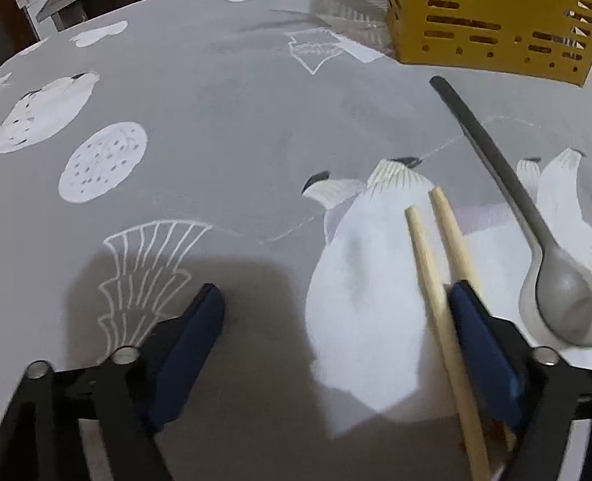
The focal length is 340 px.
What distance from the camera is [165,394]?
73 millimetres

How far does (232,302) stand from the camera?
0.122 m

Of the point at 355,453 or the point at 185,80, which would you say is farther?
the point at 185,80

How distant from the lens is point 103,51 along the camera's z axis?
0.244m

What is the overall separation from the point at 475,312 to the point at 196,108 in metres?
0.171

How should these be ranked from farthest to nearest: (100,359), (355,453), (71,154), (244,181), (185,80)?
(185,80) > (71,154) > (244,181) > (100,359) > (355,453)

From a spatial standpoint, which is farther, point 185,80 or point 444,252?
point 185,80

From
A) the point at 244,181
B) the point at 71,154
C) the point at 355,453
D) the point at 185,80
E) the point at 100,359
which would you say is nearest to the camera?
the point at 355,453

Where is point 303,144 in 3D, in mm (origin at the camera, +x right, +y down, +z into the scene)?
(3, -45, 155)

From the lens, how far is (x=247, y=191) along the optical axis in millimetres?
145

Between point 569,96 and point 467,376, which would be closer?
point 467,376

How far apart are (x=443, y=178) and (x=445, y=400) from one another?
92mm

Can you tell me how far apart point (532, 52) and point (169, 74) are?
246 mm

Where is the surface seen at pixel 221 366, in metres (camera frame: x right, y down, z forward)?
(-0.026, 0.044, 0.110)

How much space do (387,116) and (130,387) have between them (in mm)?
158

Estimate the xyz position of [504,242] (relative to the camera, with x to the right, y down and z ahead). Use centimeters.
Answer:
(8.2, 0.3, 11.7)

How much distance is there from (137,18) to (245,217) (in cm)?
29.7

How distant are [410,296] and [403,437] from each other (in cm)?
5.0

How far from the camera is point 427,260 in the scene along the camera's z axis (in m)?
0.119

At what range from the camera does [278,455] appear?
0.093 m

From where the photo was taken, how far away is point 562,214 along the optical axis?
0.386 ft

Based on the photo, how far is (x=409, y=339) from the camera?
0.349ft

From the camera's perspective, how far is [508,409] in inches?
2.44
